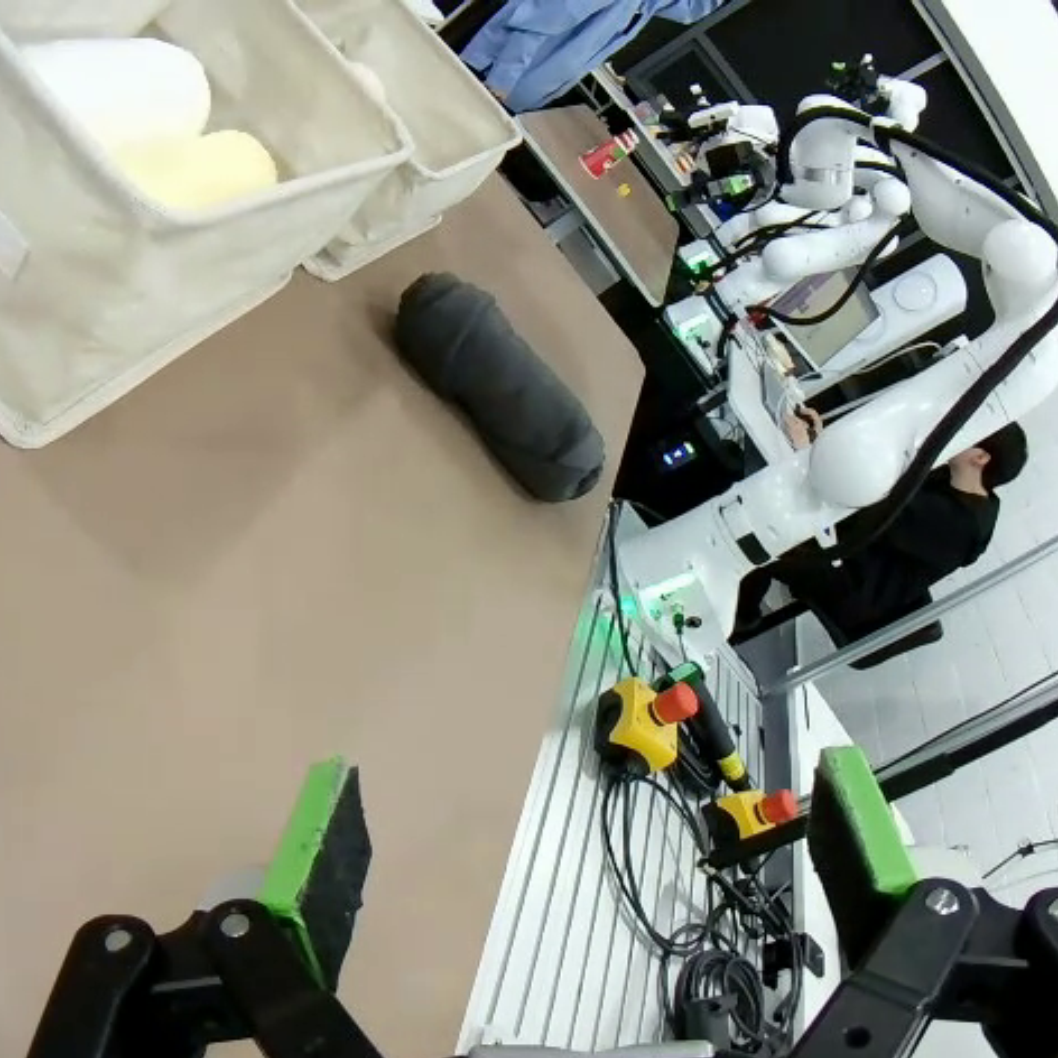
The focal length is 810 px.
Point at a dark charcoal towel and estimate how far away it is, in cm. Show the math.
Location: (494, 388)
Edge pixels: (408, 285), (593, 487)
Size in pixels = √((593 − 408)² + (487 − 285)²) = 274 px
True size ≈ 21.7 cm
Distance = focal length × true size / size in pixels = 810 × 21.7 / 274 = 64.1 cm
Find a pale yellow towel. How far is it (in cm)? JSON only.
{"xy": [205, 169], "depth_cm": 37.8}
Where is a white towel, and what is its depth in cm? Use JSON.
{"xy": [115, 86], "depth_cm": 34.5}
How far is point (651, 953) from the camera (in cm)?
73.0
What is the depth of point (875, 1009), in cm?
7.4
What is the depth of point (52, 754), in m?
0.256
